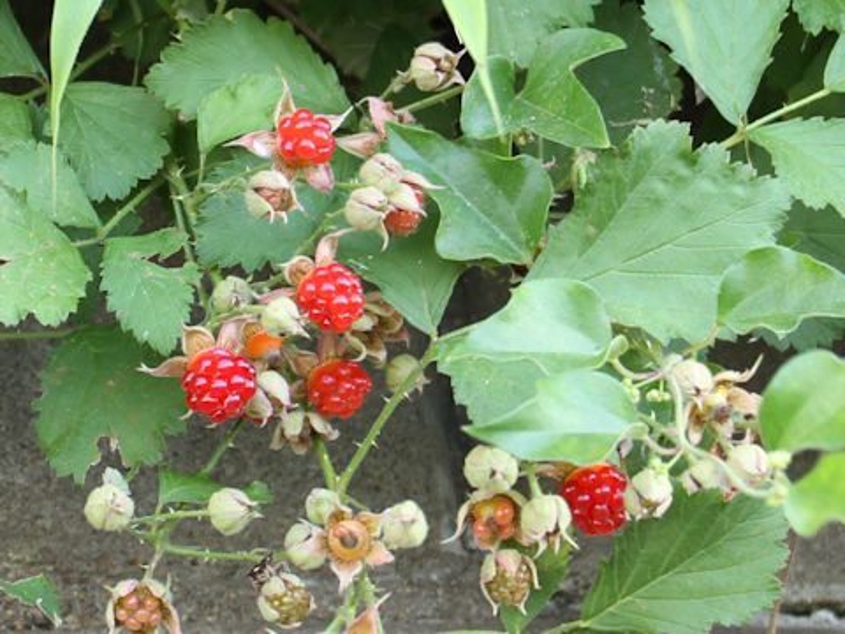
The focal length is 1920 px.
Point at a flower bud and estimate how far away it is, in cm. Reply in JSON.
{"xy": [231, 511], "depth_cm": 36.4}
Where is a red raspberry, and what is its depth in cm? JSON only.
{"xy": [219, 384], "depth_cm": 35.2}
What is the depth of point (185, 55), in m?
0.41
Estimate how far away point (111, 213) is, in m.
0.43
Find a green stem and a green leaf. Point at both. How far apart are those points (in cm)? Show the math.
Green stem: at (381, 423), depth ≈ 37.2 cm
Green leaf: at (662, 229), depth ≈ 38.0 cm
Difference across the image ≈ 6.7 cm
Depth difference = 38.0 - 37.2 = 0.8 cm
Straight-line distance = √(difference across the image² + depth difference²) = √(6.7² + 0.8²) = 6.7 cm
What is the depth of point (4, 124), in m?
0.41
